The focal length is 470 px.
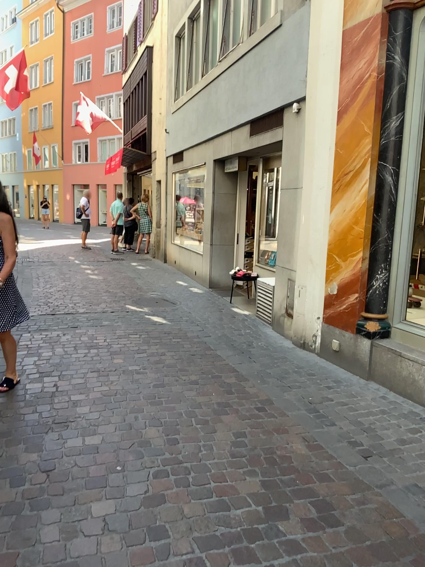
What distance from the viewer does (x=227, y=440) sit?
289 centimetres

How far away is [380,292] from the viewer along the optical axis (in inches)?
163

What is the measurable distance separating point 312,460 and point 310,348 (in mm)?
2239

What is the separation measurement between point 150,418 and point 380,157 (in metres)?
2.82

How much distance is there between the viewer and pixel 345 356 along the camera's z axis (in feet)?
14.1

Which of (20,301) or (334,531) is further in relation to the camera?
(20,301)

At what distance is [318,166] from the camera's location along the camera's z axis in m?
4.53

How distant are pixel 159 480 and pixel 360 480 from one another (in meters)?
1.07

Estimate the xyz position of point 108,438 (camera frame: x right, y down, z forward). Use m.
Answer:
(-0.63, 0.94, 2.84)

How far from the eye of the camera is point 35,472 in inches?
97.6

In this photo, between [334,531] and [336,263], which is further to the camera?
[336,263]

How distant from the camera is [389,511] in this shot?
2.28m

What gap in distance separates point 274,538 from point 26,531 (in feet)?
3.53

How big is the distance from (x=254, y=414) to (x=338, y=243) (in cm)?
181

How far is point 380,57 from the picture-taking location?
12.7ft

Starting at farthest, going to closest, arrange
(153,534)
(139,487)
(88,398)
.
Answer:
1. (88,398)
2. (139,487)
3. (153,534)

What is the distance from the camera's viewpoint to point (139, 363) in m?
4.23

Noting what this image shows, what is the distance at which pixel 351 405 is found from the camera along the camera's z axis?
3.52 meters

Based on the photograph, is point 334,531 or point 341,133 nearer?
point 334,531

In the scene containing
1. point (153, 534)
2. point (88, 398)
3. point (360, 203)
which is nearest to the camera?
point (153, 534)

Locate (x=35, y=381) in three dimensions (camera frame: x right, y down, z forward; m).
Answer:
(-1.40, 0.78, 3.70)

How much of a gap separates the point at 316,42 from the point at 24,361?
3967 mm

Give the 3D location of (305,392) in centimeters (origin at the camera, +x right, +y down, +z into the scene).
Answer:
(73, 88, 376)
